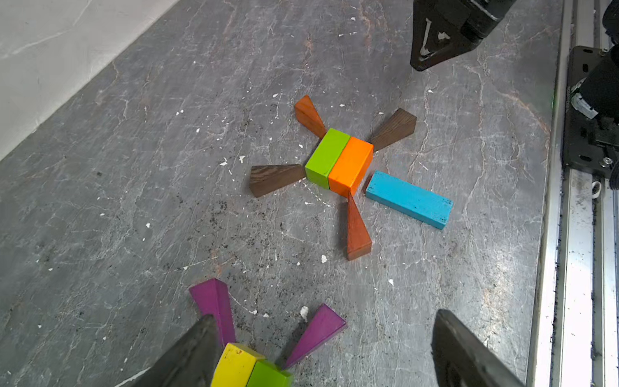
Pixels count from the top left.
1. Which of these is closer to the viewer: the spot at x=581, y=318 or the spot at x=261, y=14?
the spot at x=581, y=318
2. Roughly how much farther back than the spot at x=188, y=304 is the spot at x=65, y=171? Round it.
11 centimeters
3. Where along the depth axis is the spot at x=133, y=235, counting from the camera? Round it.
34 centimeters
4. What's the depth of the spot at x=541, y=161 in this frame? Round it.
31 centimeters
